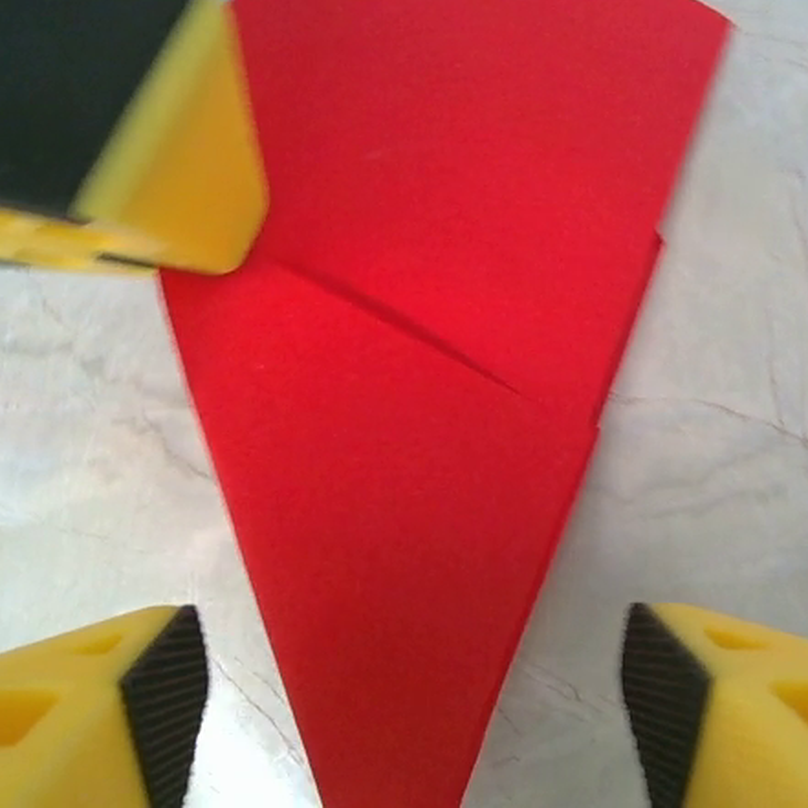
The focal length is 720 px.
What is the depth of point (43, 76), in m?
0.08
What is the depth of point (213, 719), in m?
0.14
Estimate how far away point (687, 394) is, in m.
0.14
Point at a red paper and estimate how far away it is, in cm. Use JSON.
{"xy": [477, 98], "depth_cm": 15.8}
